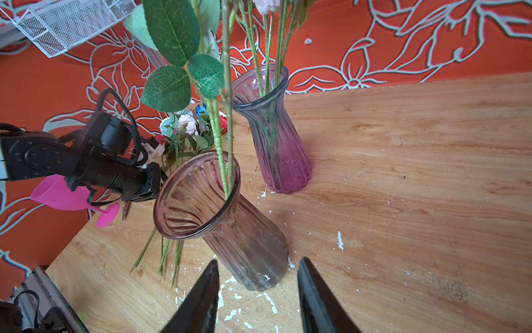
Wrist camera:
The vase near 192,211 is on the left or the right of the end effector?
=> left
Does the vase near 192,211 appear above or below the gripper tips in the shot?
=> above
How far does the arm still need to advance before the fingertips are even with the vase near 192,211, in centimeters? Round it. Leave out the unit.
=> 11
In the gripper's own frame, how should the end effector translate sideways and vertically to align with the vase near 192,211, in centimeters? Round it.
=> 8 left, then 6 down
